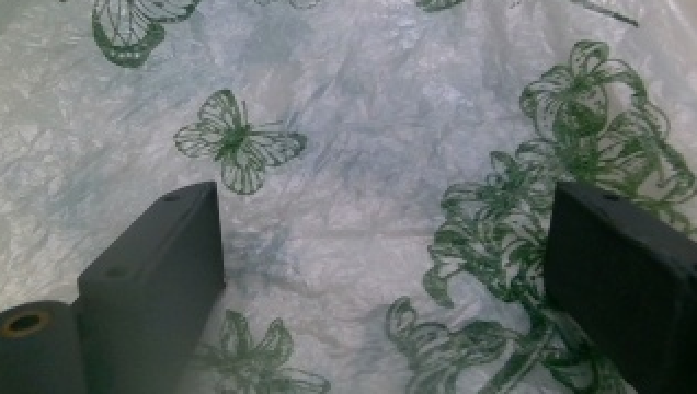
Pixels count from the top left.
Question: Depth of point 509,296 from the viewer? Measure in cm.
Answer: 10 cm

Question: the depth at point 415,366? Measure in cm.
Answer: 12 cm

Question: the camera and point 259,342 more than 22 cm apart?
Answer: no

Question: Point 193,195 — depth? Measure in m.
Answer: 0.09 m

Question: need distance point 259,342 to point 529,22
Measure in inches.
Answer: 5 in

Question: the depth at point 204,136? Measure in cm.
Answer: 14 cm

